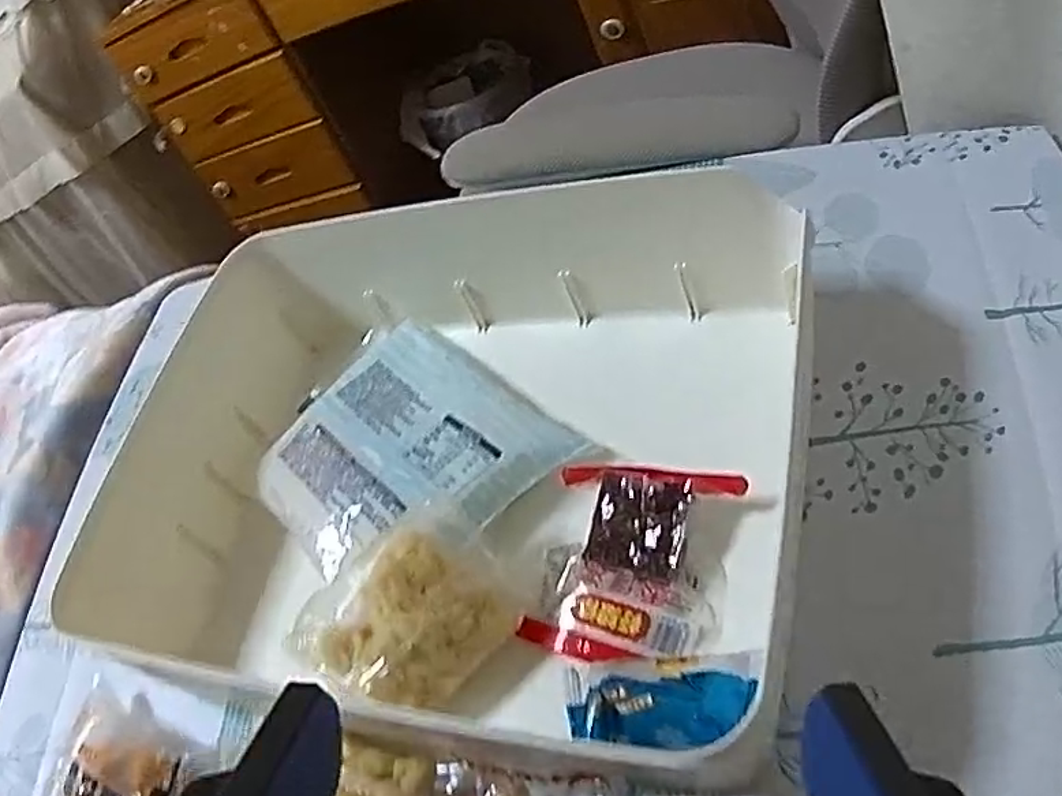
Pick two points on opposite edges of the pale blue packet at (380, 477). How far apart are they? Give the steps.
Actual size ≈ 12.4 cm
Edges: (301, 542), (502, 379)
Size in the image = √((502 − 301)² + (542 − 379)²) = 259 px
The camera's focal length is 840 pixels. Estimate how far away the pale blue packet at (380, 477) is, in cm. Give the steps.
Distance from the camera = focal length × actual size ÷ size in the image = 840 × 12.4 ÷ 259 = 40.2 cm
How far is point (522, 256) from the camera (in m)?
0.409
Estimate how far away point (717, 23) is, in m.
1.089
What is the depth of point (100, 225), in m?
1.422
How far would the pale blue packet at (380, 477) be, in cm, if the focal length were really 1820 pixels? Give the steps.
Distance from the camera = focal length × actual size ÷ size in the image = 1820 × 12.4 ÷ 259 = 87.1 cm
